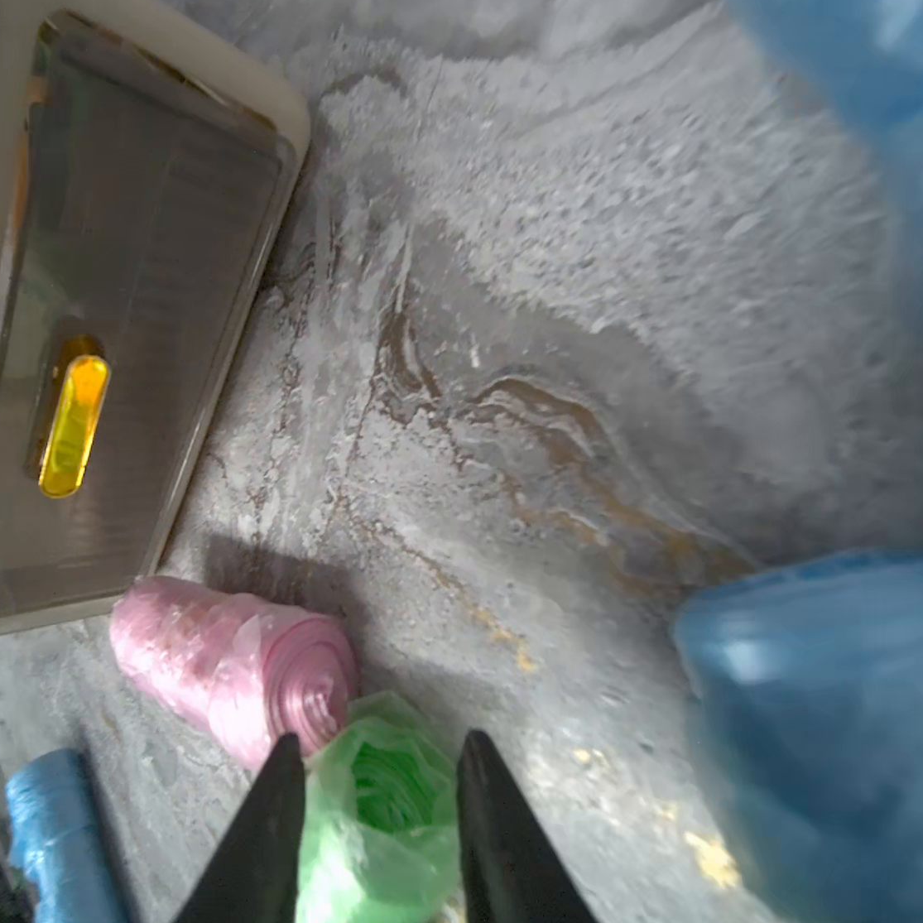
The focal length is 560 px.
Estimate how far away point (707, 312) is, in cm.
10.2
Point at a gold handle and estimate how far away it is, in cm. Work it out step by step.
Location: (76, 412)
Edge pixels: (53, 498), (93, 354)
Span in the image = √((93 − 53)² + (498 − 354)²) = 149 px
Real span ≈ 4.6 cm
Distance from the camera = focal length × real span ÷ span in the image = 560 × 4.6 ÷ 149 = 17.3 cm
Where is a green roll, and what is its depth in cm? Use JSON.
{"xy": [380, 840], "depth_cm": 11.8}
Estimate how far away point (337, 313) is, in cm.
17.3
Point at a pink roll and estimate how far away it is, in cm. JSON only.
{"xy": [247, 664], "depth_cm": 14.5}
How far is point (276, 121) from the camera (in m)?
0.17
